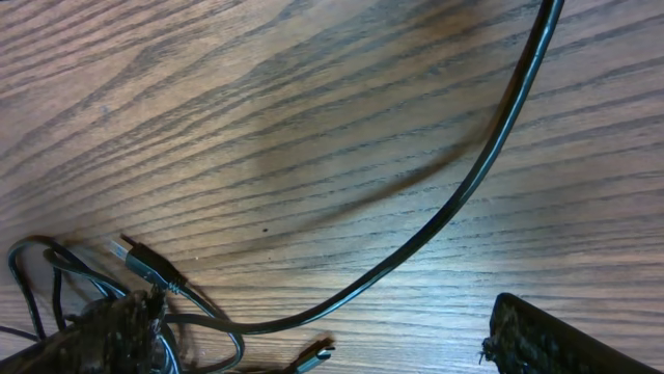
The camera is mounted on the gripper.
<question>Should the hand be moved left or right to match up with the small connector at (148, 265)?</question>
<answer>Left.</answer>
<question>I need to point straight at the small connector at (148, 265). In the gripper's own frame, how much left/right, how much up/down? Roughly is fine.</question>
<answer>10cm left and 5cm down.</answer>
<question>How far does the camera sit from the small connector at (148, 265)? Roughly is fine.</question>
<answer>19cm.</answer>
